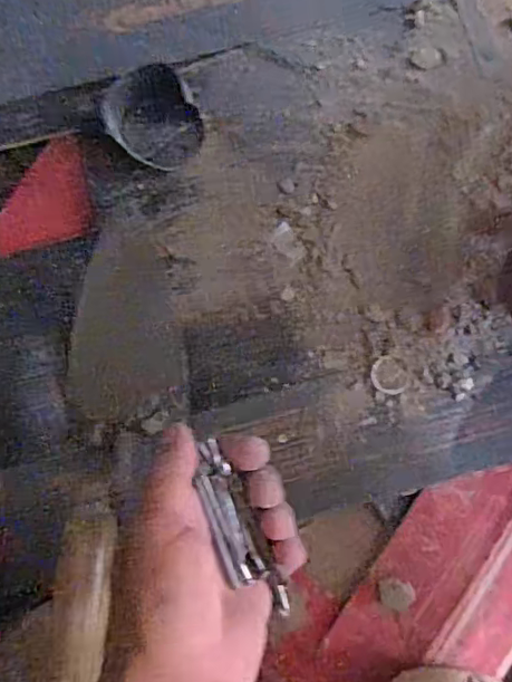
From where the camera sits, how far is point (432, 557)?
15.53 inches

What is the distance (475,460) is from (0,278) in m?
0.35

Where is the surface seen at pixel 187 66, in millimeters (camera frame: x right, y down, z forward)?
(-50, -202, 458)

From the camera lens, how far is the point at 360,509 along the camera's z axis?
1.329 ft

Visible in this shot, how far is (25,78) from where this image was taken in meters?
0.45

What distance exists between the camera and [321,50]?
0.46m

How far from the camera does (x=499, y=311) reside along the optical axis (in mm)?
410

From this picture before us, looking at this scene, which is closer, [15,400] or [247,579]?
[247,579]

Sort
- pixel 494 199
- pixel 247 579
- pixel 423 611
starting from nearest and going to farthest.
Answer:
pixel 247 579 → pixel 423 611 → pixel 494 199

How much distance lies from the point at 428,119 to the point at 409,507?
0.27 metres

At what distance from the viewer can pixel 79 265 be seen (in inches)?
17.47

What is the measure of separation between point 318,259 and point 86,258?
0.540 ft

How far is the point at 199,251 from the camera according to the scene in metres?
0.43

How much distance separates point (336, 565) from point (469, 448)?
0.11 metres

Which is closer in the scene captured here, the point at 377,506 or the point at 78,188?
the point at 377,506

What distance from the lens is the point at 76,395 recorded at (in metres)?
0.43

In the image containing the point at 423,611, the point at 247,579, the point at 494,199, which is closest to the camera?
the point at 247,579

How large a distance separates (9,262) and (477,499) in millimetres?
357

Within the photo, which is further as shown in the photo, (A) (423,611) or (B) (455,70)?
(B) (455,70)

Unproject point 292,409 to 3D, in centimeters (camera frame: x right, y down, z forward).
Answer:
(2.4, 4.4, 41.2)

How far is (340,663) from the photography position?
0.39 metres

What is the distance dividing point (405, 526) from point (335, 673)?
0.10 metres

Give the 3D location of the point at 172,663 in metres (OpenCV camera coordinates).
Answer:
(-0.033, 0.128, 0.252)
